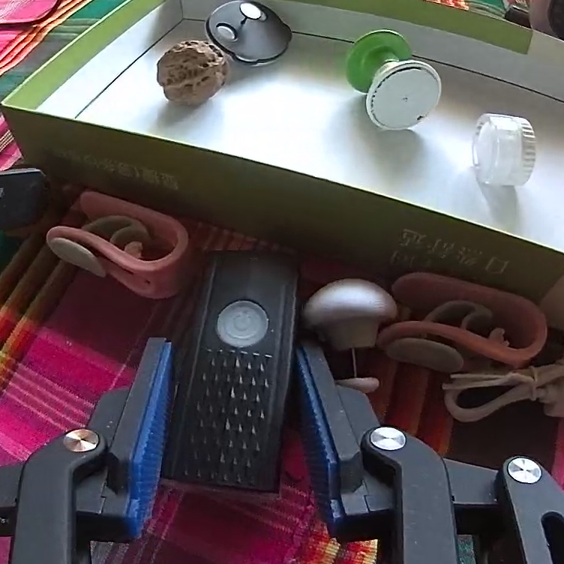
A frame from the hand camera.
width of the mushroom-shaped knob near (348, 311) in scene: 2 cm
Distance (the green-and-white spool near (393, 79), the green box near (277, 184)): 7 cm
